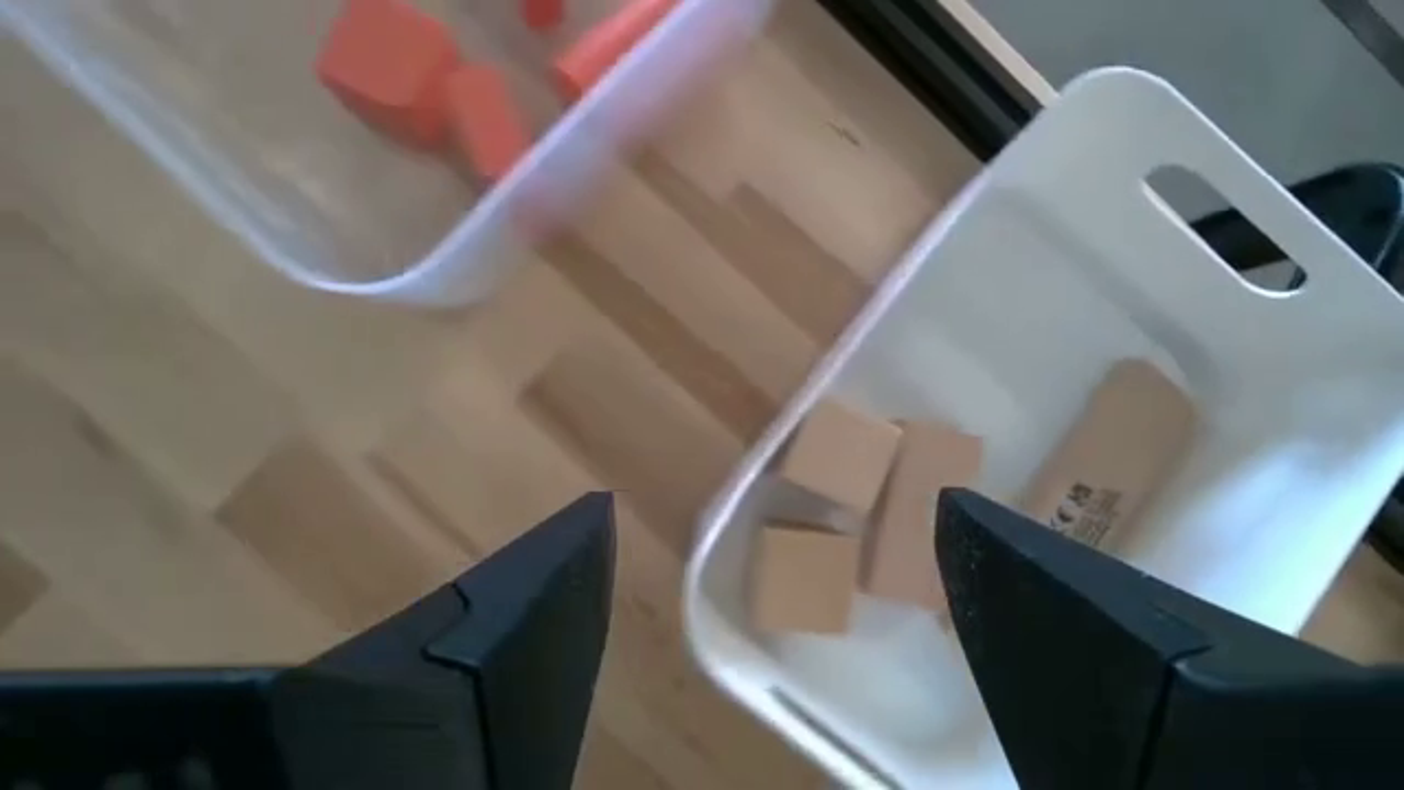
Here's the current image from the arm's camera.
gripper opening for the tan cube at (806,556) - 33 mm
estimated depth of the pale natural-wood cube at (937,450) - 250 mm
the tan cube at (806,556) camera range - 221 mm
